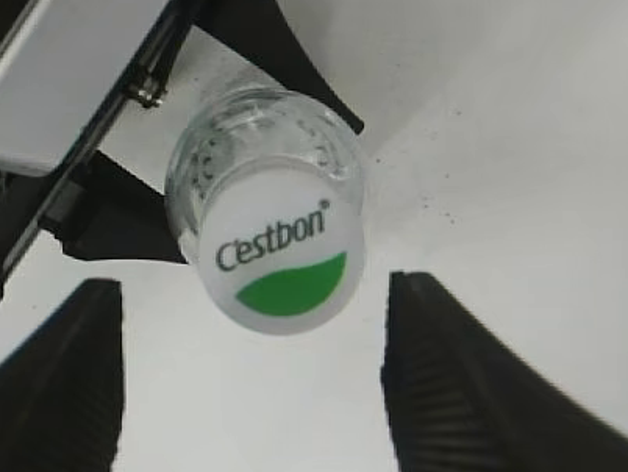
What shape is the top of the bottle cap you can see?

The top of the cap is round.

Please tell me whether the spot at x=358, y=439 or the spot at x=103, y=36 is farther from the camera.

spot at x=358, y=439

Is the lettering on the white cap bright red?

No, it's dark, close to black.

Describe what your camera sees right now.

I'm looking down at a clear bottle with a white cap that reads C'estbon and has a green leaf-like shape on it. It is on a pale surface, with black gripper fingers at the bottom edges of the view. Other black parts and a light-coloured panel are near the bottle at the upper left.

